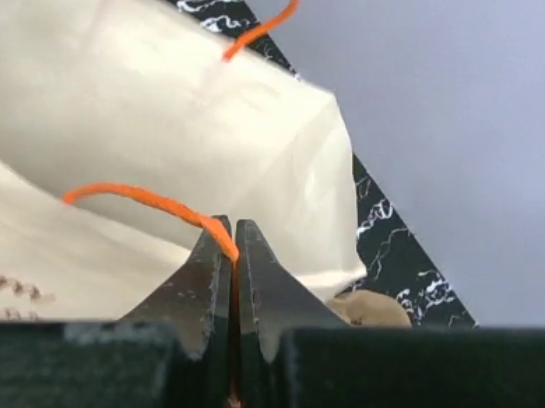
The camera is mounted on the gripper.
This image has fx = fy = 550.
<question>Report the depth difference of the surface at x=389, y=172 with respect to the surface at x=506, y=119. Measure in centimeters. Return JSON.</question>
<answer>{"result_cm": 15.2}</answer>
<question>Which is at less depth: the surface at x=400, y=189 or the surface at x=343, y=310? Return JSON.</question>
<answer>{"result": "surface at x=343, y=310"}</answer>
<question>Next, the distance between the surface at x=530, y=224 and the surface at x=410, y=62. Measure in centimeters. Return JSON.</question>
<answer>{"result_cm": 24.5}</answer>
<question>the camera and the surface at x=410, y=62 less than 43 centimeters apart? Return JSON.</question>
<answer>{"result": false}</answer>
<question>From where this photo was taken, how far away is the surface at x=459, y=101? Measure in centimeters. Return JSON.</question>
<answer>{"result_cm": 65.2}</answer>
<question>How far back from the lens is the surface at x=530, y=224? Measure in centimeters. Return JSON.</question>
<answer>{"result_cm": 68.5}</answer>
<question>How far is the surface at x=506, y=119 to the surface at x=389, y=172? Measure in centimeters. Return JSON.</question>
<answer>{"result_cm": 19.0}</answer>
